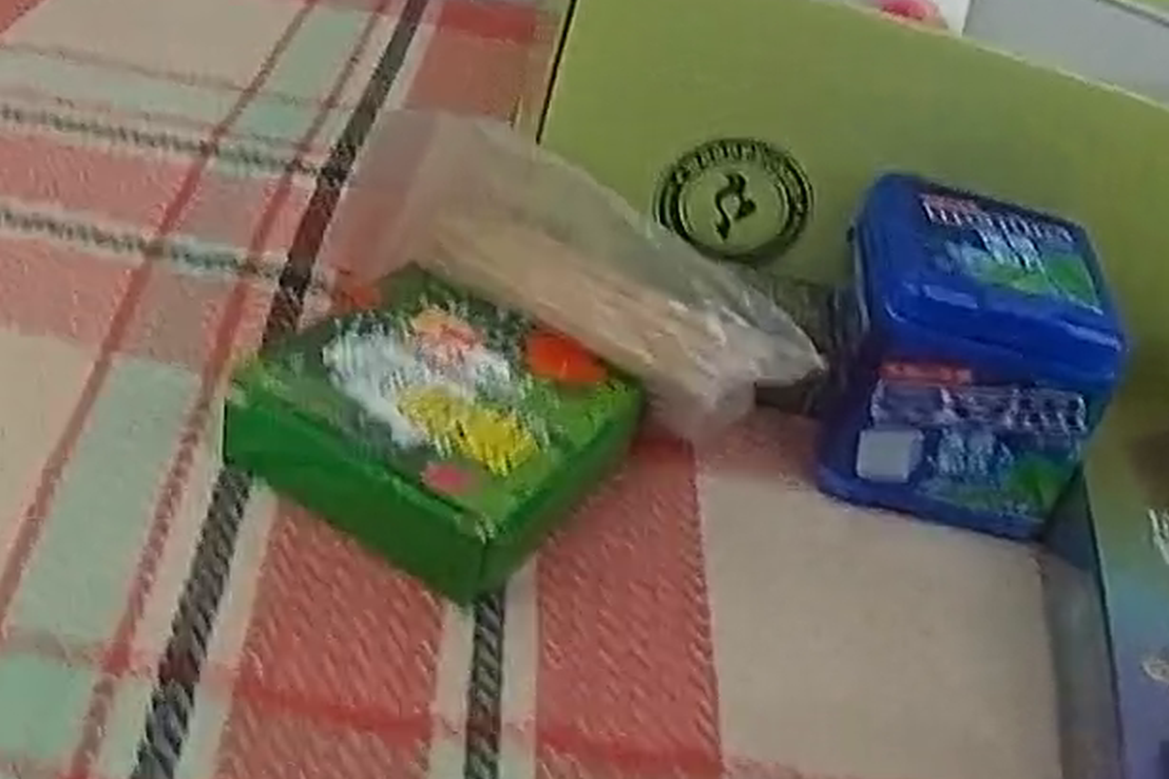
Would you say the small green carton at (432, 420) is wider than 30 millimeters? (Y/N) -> Y.
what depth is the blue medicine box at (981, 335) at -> Approx. 269 millimeters.
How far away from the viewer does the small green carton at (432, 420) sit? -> Approx. 255 millimeters.
